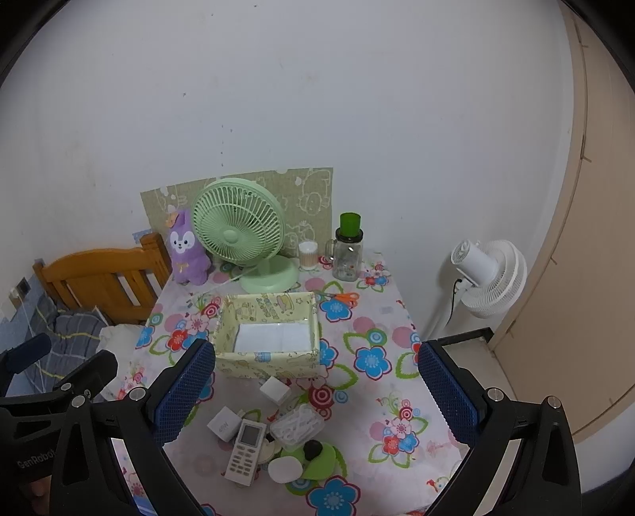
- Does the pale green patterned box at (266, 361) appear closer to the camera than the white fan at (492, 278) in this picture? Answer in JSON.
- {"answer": true}
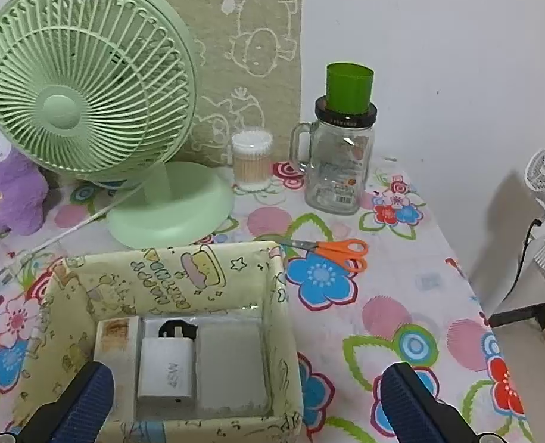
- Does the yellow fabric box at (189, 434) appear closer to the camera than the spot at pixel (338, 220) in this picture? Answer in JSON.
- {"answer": true}
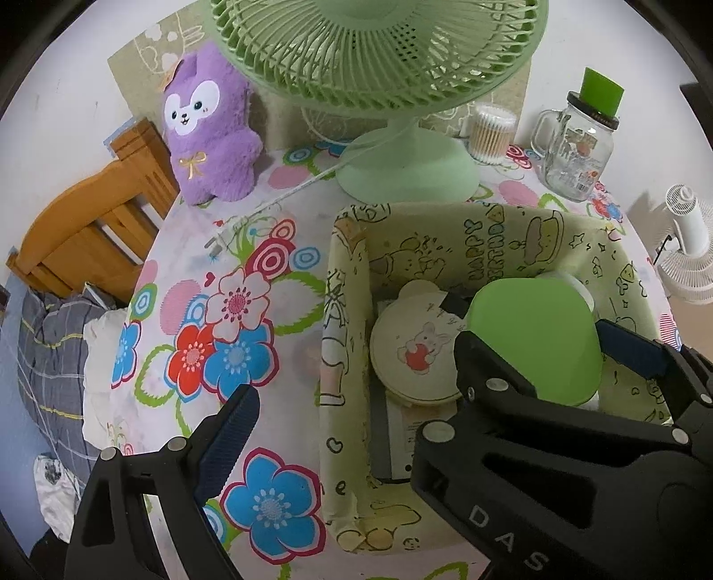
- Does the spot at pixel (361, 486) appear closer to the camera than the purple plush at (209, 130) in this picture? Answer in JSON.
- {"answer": true}
